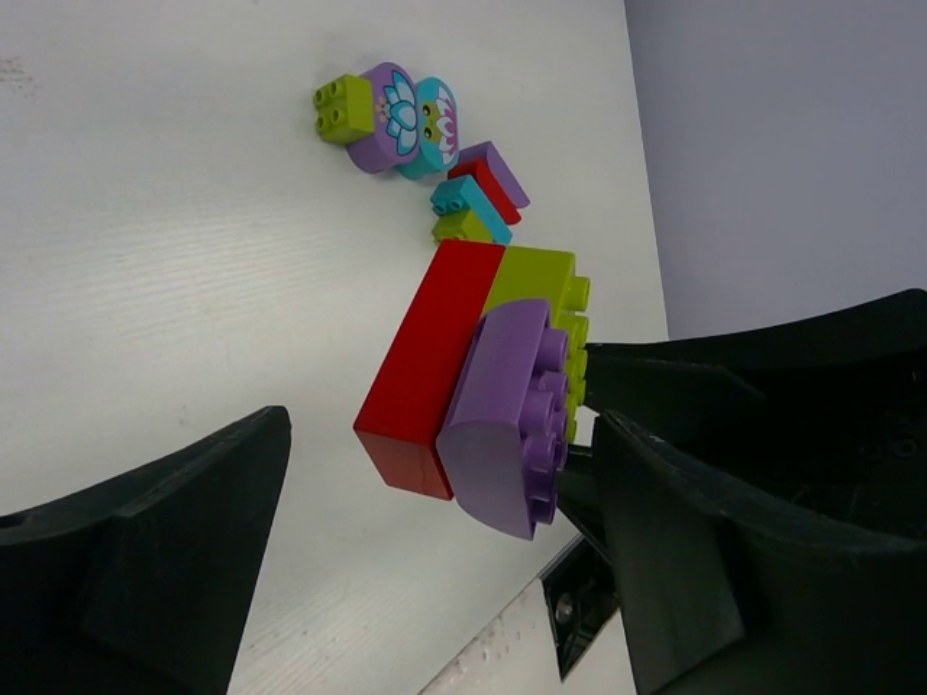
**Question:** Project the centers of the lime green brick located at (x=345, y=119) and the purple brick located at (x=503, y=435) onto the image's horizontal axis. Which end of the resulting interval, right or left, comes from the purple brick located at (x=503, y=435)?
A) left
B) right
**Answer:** B

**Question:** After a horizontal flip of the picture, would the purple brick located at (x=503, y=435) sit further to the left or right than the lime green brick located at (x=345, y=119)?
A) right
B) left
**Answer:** B

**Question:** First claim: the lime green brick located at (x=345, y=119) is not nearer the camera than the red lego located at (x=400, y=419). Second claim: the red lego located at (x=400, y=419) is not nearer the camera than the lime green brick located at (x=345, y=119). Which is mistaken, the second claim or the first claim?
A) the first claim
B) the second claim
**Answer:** B

